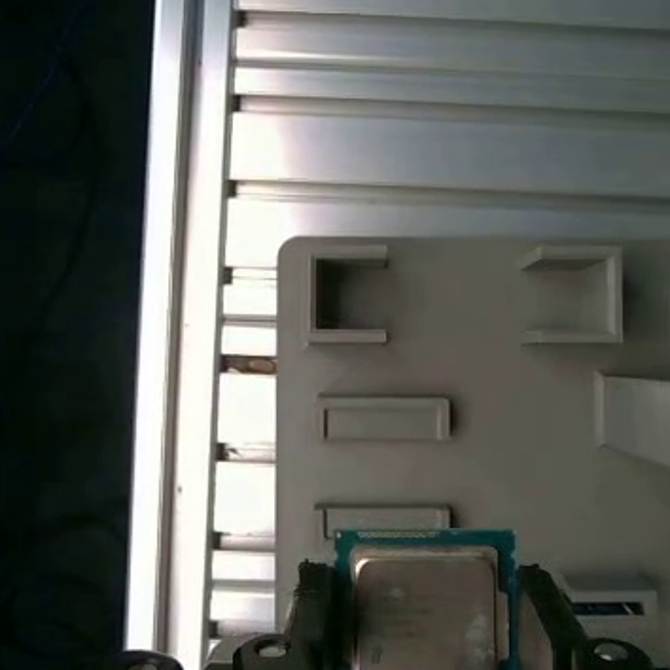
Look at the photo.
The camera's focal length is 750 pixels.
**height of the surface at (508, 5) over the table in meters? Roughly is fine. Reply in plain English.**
Its height is 0.00 m.

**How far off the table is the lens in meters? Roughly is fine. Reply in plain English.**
The camera is at 0.34 m.

